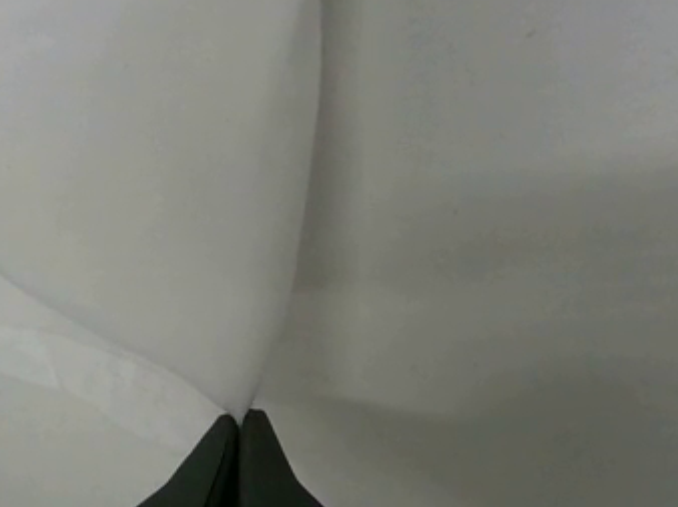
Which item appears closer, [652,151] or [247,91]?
[652,151]

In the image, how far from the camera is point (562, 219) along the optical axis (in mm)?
138

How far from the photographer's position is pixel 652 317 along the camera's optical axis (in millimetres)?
134

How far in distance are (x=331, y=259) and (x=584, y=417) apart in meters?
0.056

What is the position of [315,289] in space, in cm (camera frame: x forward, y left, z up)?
(16.4, 0.5, -0.8)

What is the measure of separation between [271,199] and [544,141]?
55 mm

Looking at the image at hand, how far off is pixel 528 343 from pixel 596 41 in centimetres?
5.2

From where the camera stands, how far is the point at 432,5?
0.139 metres

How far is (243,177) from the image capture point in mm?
164

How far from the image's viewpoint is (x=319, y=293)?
0.537ft

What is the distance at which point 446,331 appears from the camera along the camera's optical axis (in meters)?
0.152

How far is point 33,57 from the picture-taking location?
185mm

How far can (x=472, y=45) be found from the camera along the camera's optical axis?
0.453 feet

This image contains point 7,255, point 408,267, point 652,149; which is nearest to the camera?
point 652,149

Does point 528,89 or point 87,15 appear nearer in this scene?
point 528,89

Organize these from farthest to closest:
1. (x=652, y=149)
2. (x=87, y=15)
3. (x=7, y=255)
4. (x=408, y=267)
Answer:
(x=7, y=255), (x=87, y=15), (x=408, y=267), (x=652, y=149)

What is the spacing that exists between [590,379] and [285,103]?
76mm

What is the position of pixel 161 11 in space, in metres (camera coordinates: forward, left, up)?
(0.164, 0.037, 0.050)

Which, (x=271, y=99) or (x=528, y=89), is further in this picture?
(x=271, y=99)

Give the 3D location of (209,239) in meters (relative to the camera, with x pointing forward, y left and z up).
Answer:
(0.173, 0.029, 0.003)

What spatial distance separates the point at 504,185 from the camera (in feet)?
0.462
